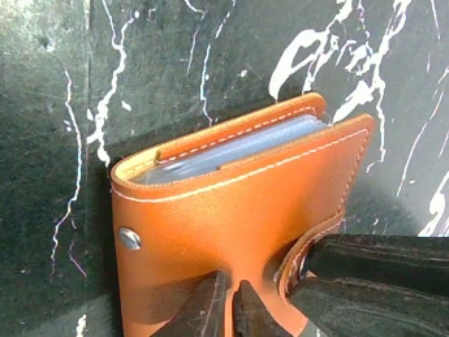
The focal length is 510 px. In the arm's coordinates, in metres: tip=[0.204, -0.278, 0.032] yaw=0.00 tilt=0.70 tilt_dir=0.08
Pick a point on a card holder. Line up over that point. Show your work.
Card holder: pixel (246, 220)
Spot straight below the gripper: (191, 251)
Offset right in the image ≈ 0.008 m
Offset up in the image ≈ 0.022 m
Image right, in the arm's axes = (cos(yaw), sin(yaw)) = (cos(0.00), sin(0.00)) = (1.000, 0.000)
Image up, in the arm's axes = (-sin(yaw), cos(yaw)) = (0.000, 1.000)
Move = offset right * image right + offset up * image up = 0.008 * (1.000, 0.000) + 0.022 * (0.000, 1.000) = (0.008, 0.022) m
Goal = tip + move = (0.204, -0.278) + (0.008, 0.022) = (0.212, -0.256) m
Distance to move = sqrt(0.008^2 + 0.022^2) = 0.023 m
Lined up already (within 0.02 m)? 0.023 >= 0.02, so no
